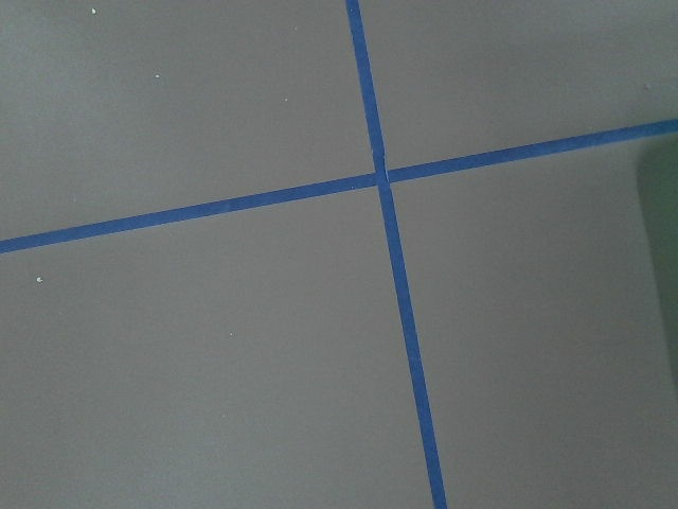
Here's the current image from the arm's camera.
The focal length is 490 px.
- Is the spot at pixel (281, 102) in excess of 190 mm from the lens? Answer yes or no.
- Yes
- What is the Euclidean distance between the spot at pixel (588, 71) and the spot at pixel (325, 333)?
- 281 mm
- How far away does the spot at pixel (346, 409) sit from the point where this was shot?
- 379 mm
- How far from the camera would you say the spot at pixel (325, 333) is?
- 380 mm
- Can you tell how far the spot at pixel (334, 494) is from the camera?
- 379 mm
- Let me know the depth of the spot at pixel (420, 479).
- 376 mm
- Please tell me the depth of the spot at pixel (588, 71) as seen from the camera.
- 370 mm
- What's the depth of the spot at pixel (237, 125) in this frame?
- 385 mm
